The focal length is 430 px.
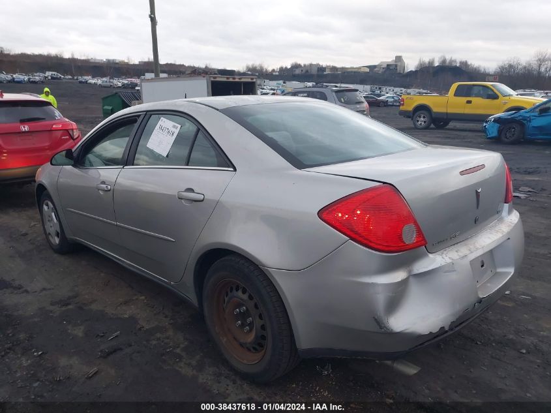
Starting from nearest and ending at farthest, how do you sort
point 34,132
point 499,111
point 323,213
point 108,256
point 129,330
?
point 323,213 < point 129,330 < point 108,256 < point 34,132 < point 499,111

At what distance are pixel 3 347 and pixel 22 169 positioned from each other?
13.4 ft

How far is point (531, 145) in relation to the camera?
1309cm

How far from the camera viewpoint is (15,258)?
457cm

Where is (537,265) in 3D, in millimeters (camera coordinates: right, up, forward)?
(2495, -559, 4082)

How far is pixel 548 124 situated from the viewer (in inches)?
494

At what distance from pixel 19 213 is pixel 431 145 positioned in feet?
19.2

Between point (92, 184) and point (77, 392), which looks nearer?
point (77, 392)

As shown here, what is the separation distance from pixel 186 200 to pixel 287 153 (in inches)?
28.0

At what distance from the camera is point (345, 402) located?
234 centimetres

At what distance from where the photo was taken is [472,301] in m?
2.19

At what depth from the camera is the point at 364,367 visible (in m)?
2.63

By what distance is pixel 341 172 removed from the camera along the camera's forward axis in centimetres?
223

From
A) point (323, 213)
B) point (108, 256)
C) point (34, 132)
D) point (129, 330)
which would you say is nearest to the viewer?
point (323, 213)

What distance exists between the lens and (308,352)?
7.17ft

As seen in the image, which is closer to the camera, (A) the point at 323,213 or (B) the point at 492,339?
(A) the point at 323,213

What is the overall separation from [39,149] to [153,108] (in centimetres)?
417

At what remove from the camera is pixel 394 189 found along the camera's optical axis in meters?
2.02

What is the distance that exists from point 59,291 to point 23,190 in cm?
506

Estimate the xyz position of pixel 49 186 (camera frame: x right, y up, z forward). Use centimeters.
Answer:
(-229, 20, 434)

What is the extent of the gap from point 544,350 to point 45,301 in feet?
12.3

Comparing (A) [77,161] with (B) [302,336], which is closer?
(B) [302,336]

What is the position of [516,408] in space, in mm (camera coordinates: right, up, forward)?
(1274, -1064, 2266)
